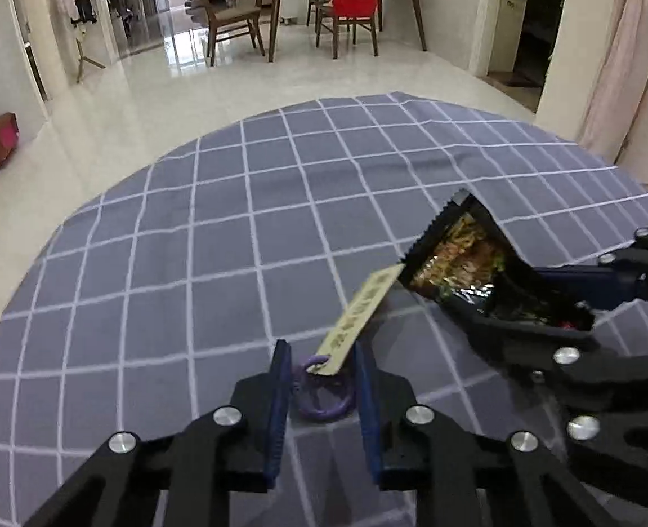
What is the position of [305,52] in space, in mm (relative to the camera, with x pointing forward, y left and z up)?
(2476, 148, 1750)

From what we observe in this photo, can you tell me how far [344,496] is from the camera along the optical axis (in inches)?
3.52

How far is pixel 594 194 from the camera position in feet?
0.603

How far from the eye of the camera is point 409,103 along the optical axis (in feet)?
0.825

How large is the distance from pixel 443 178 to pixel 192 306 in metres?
0.151

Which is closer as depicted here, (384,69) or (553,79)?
(553,79)

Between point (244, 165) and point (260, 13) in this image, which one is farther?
point (260, 13)

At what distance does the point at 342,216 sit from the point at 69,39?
4.184m

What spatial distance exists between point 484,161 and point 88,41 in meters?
4.235

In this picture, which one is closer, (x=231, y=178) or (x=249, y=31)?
(x=231, y=178)

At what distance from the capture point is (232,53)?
2559mm

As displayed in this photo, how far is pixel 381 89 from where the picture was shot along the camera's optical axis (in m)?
1.933

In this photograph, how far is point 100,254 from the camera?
0.520 ft

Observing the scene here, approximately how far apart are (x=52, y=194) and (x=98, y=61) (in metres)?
2.616

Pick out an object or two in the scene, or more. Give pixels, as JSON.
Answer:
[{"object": "purple ring", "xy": [322, 393]}, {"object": "yellowish tag", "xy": [362, 314]}]

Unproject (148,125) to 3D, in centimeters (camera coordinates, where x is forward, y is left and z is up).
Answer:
(172.4, 102.5, 80.7)

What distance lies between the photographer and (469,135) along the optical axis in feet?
0.725

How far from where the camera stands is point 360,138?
0.215m
